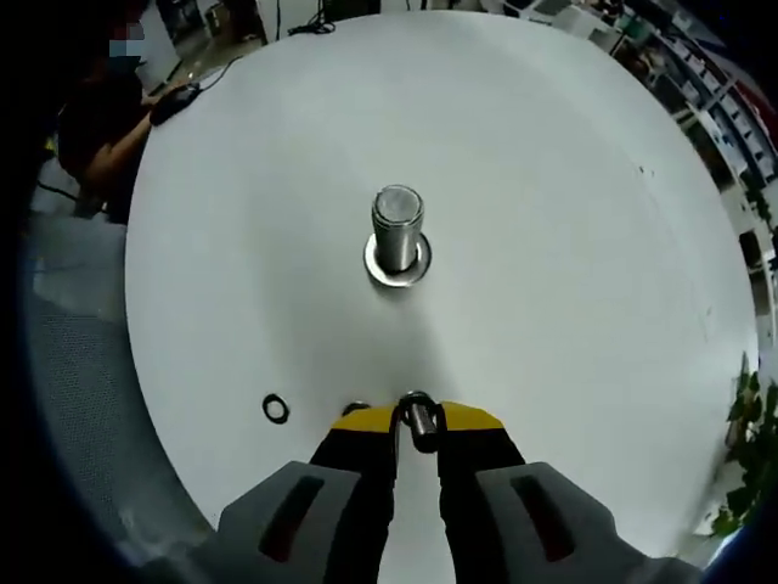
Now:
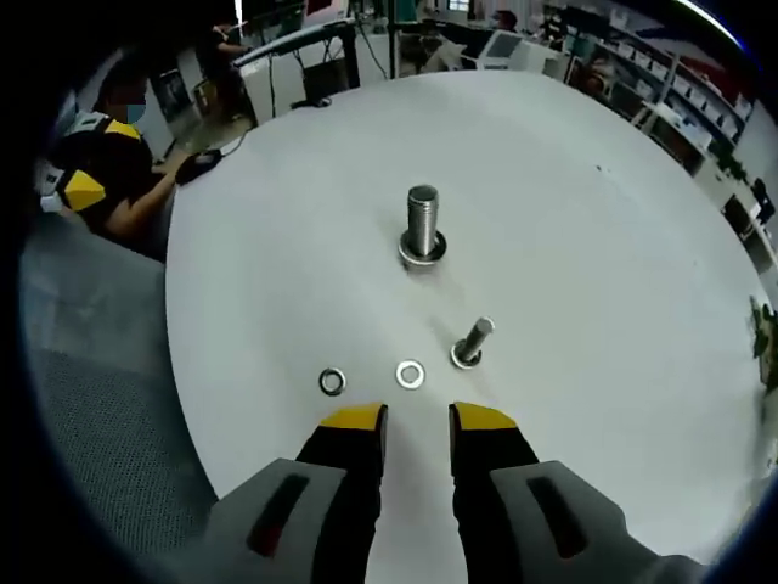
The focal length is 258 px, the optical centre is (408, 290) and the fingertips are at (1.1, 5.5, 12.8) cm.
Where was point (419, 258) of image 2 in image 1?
[393, 276]
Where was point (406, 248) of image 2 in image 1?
[376, 263]
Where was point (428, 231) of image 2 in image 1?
[405, 248]
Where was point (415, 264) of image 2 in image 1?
[385, 285]
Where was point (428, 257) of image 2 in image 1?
[405, 274]
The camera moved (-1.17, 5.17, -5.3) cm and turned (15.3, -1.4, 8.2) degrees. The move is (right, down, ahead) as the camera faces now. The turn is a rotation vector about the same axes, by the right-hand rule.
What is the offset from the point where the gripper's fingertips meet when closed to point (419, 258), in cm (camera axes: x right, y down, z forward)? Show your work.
In image 1: (393, 276)
Lens distortion: small
With the camera's turn undone = (393, 276) rotated by (-15.3, 1.4, -8.2) degrees = (402, 347)
Shift in y = 347 - 258 = 89 px
Pixels from centre = 347 - 290 = 57 px
Depth = (focal length * move down - pixels from centre * move ahead) / shift = (258 * 5.17 - 57 * (-5.3)) / 89 = (1333.86 - (-302.1)) / 89 = 1635.96 / 89 = 18.4 cm
Right of the camera = (x - centre x) * depth / focal length = (419 - 408) * 18.4 / 258 = 0.8 cm
Down from the camera = (y - centre y) * depth / focal length = (258 - 290) * 18.4 / 258 = -2.3 cm
Offset = (right, down, depth) - fingertips = (0.8, -2.3, 18.4) - (1.1, 5.5, 12.8) = (-0.3, -7.8, 5.6) cm
Between the fingers? no
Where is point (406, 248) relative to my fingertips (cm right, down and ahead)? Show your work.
In image 1: (376, 263)
Lens distortion: small
With the camera's turn undone = (376, 263) rotated by (-15.3, 1.4, -8.2) degrees = (384, 337)
Shift in y = 337 - 248 = 89 px
Pixels from centre = 337 - 290 = 47 px
Depth = (focal length * move down - pixels from centre * move ahead) / shift = (258 * 5.17 - 47 * (-5.3)) / 89 = (1333.86 - (-249.1)) / 89 = 1582.96 / 89 = 17.8 cm
Right of the camera = (x - centre x) * depth / focal length = (406 - 408) * 17.8 / 258 = -0.1 cm
Down from the camera = (y - centre y) * depth / focal length = (248 - 290) * 17.8 / 258 = -2.9 cm
Offset = (right, down, depth) - fingertips = (-0.1, -2.9, 17.8) - (1.1, 5.5, 12.8) = (-1.2, -8.4, 5.0) cm
Between the fingers? no
